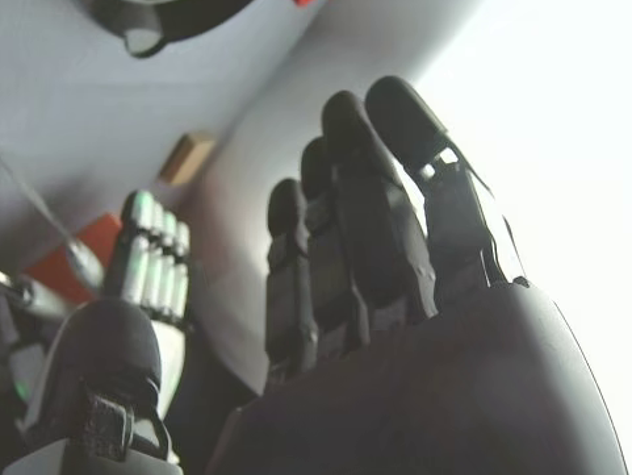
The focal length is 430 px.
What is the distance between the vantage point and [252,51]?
392mm

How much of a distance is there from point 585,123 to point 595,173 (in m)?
0.047

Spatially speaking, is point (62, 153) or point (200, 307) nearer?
point (62, 153)

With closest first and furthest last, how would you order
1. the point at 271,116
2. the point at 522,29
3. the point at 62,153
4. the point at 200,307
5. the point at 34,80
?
the point at 34,80, the point at 62,153, the point at 522,29, the point at 271,116, the point at 200,307

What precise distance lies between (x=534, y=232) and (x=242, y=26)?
33.0 cm

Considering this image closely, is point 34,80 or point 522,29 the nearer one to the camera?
point 34,80

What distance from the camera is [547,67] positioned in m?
0.395

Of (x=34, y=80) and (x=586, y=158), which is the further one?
(x=586, y=158)

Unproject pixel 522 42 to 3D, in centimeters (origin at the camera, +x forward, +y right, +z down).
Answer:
(39.4, 17.8, -16.7)

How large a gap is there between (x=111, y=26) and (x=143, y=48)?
0.031 metres

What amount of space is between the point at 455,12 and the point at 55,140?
13.33 inches

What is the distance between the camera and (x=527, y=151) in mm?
422

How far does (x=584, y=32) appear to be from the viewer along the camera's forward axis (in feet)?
1.236

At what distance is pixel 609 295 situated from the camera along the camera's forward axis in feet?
1.430

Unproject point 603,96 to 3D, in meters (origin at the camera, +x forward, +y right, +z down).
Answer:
(0.387, 0.248, -0.121)

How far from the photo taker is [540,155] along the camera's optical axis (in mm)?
419

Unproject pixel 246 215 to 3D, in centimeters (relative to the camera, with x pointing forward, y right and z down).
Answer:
(54.4, -8.7, -2.7)

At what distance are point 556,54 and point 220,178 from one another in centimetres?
36.3

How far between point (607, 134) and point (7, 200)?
0.493m

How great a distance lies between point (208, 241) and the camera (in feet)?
1.902

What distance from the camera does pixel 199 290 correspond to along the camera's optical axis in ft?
2.022

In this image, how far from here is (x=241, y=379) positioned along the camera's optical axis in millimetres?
625

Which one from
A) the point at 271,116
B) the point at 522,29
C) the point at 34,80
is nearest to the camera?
the point at 34,80
